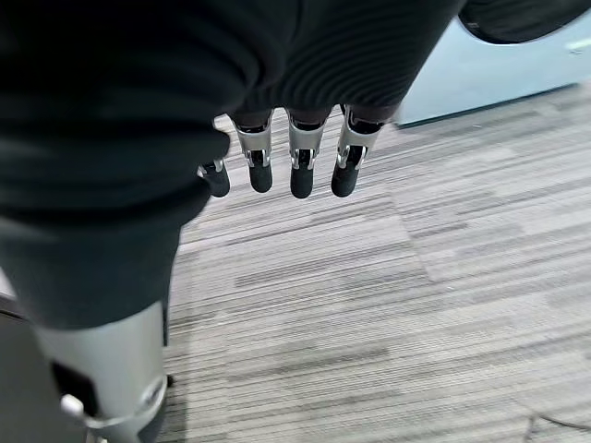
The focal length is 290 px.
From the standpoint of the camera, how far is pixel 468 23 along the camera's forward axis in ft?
1.944

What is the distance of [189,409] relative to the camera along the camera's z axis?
0.595m

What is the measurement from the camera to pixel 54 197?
0.045 meters

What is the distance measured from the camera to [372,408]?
1.674ft

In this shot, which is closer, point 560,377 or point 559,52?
point 560,377

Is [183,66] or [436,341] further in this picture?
[436,341]

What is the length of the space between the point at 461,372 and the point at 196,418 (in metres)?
0.505

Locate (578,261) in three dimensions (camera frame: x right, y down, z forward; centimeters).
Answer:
(56.5, 5.0, 54.6)

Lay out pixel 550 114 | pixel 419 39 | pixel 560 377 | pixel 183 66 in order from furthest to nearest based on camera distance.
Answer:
1. pixel 550 114
2. pixel 560 377
3. pixel 419 39
4. pixel 183 66

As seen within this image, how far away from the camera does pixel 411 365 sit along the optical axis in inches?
20.79

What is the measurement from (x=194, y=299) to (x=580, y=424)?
2.454 feet

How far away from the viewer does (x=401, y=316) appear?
0.578m

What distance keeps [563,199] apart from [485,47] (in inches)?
14.71

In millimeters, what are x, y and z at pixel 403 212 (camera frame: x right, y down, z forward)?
(293, -55, 700)

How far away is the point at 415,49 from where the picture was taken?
0.076 m

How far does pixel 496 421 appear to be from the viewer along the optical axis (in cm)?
45.8

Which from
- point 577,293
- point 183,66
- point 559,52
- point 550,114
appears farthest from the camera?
point 550,114

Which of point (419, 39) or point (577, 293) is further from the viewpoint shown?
point (577, 293)

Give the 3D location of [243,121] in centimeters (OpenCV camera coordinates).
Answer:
(-1.6, -4.8, 12.2)

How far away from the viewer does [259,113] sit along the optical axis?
0.356 feet

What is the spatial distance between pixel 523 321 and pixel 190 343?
2.181 feet

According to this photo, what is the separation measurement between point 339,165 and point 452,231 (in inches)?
23.38

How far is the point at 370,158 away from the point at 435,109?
19.9 cm
